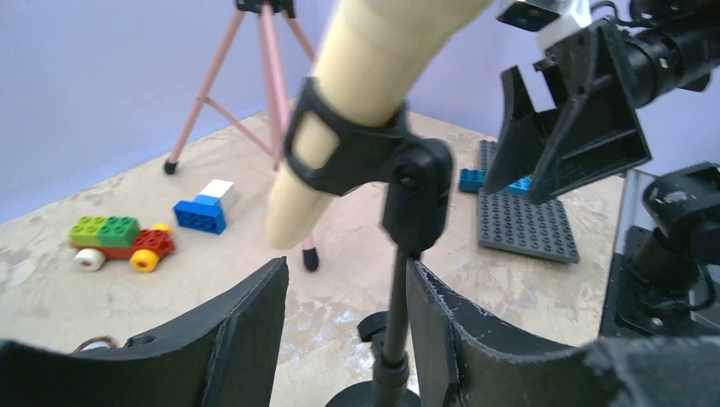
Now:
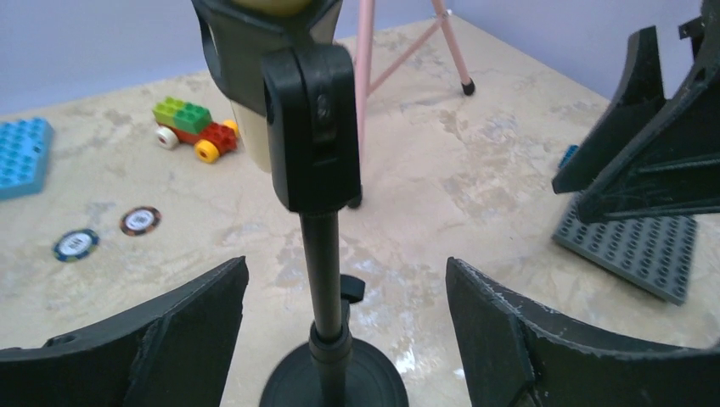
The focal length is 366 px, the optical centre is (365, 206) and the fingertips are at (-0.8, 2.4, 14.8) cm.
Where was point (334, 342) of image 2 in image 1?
[399, 367]
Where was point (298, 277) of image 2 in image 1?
[290, 349]
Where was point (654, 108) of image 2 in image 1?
[532, 119]
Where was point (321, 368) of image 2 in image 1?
[383, 394]
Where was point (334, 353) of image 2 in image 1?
[398, 377]
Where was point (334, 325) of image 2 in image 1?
[401, 350]
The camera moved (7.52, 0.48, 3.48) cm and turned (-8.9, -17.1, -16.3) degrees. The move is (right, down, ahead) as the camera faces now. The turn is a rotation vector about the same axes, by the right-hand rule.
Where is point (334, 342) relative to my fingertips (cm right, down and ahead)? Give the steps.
In image 1: (399, 367)
Lens distortion: small
With the camera's turn undone = (399, 367) rotated by (8.9, 17.1, 16.3) degrees = (469, 329)
Shift in x = 469 - 334 = 135 px
Pixels from centre = 469 - 365 = 104 px
Depth = (focal length × move right - pixels from centre × move ahead) / shift = (366 × 7.52 - 104 × 3.48) / 135 = (2752.32 - 361.92) / 135 = 2390.4 / 135 = 17.7 cm
Right of the camera = (x - centre x) × depth / focal length = (334 - 365) × 17.7 / 366 = -1.5 cm
Down from the camera = (y - centre y) × depth / focal length = (342 - 206) × 17.7 / 366 = 6.6 cm
From the fingertips = (right, down, depth) - fingertips = (-1.5, 6.6, 17.7) - (-0.8, 2.4, 14.8) = (-0.7, 4.2, 2.9) cm
Between the fingers? no
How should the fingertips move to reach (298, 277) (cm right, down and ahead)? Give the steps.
In image 1: (290, 349)
Lens distortion: small
With the camera's turn undone = (290, 349) rotated by (8.9, 17.1, 16.3) degrees = (373, 274)
Shift in x = 373 - 298 = 75 px
Pixels from centre = 373 - 365 = 8 px
Depth = (focal length × move right - pixels from centre × move ahead) / shift = (366 × 7.52 - 8 × 3.48) / 75 = (2752.32 - 27.84) / 75 = 2724.48 / 75 = 36.3 cm
Right of the camera = (x - centre x) × depth / focal length = (298 - 365) × 36.3 / 366 = -6.6 cm
Down from the camera = (y - centre y) × depth / focal length = (277 - 206) × 36.3 / 366 = 7.0 cm
From the fingertips = (right, down, depth) - fingertips = (-6.6, 7.0, 36.3) - (-0.8, 2.4, 14.8) = (-5.8, 4.6, 21.5) cm
Between the fingers? no
